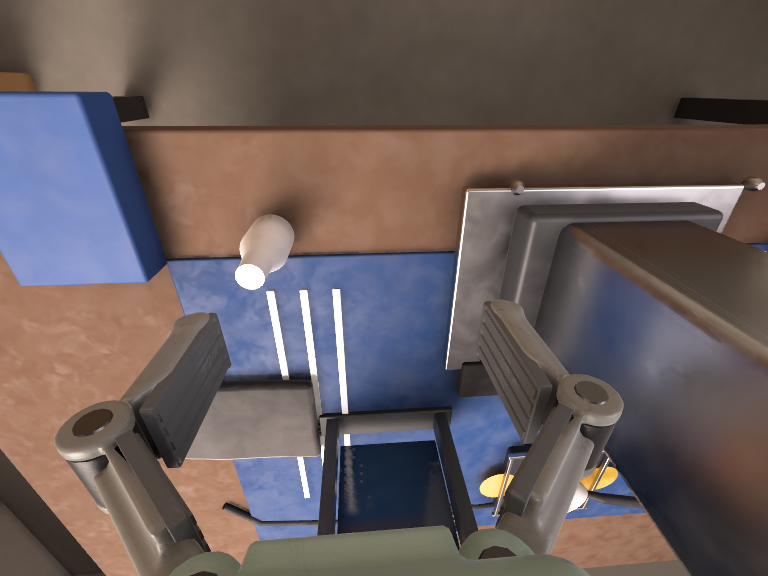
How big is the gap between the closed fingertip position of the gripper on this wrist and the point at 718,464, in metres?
0.30

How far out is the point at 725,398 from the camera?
0.25m

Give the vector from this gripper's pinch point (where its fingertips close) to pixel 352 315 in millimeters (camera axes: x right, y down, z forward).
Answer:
(-40, 28, 439)

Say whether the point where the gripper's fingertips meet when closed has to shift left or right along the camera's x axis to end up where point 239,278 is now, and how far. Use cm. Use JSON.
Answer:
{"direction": "left", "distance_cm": 15.0}

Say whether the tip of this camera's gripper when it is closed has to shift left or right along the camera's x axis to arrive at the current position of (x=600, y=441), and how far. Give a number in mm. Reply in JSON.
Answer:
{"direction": "right", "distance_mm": 66}

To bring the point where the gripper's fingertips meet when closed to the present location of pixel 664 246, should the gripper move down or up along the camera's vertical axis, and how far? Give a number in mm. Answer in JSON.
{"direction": "up", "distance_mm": 61}

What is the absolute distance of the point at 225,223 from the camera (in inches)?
19.35

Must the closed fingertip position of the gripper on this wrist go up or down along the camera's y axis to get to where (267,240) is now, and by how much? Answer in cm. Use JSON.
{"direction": "up", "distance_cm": 7.5}

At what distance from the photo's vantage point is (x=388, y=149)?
0.46 m

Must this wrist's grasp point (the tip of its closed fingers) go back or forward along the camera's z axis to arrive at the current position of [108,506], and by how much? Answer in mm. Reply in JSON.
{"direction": "back", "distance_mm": 60}

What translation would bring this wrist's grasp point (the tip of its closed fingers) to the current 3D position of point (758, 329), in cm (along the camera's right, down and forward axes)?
(27.3, 1.2, 11.1)

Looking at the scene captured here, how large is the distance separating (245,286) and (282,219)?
5.18 inches

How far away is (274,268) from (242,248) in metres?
0.04

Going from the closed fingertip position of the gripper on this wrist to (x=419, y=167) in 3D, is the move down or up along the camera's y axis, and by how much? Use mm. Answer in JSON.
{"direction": "up", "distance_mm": 179}

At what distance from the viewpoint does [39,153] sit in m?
0.38

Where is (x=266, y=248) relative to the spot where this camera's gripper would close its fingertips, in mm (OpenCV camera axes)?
(-130, -64, 288)

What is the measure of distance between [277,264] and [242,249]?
4.5cm

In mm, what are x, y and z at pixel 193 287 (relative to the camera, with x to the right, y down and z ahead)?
(-285, -1, 528)

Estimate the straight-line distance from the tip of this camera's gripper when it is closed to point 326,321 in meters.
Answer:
0.45

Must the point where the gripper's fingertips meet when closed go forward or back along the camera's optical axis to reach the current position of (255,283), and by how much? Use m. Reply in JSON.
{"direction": "forward", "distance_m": 0.262}
